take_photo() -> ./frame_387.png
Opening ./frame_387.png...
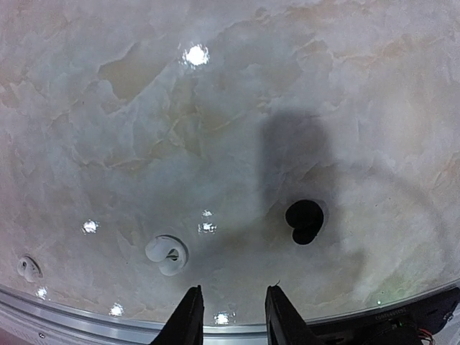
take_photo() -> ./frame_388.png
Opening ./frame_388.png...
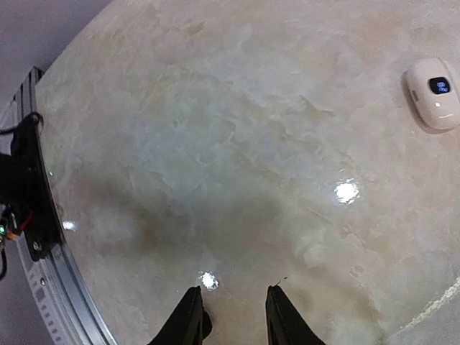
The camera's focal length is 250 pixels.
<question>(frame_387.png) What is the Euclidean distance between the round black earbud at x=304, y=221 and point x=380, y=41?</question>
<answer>117mm</answer>
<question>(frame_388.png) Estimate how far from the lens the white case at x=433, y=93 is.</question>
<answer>117mm</answer>
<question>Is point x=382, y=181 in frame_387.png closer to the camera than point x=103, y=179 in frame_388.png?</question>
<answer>Yes</answer>
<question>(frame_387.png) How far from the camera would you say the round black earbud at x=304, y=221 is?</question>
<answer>137mm</answer>
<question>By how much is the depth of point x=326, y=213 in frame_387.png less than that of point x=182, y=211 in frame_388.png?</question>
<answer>37mm</answer>
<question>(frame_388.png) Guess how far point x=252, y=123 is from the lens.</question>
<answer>172mm</answer>
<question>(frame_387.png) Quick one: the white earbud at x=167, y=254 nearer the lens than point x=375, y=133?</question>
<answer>No</answer>
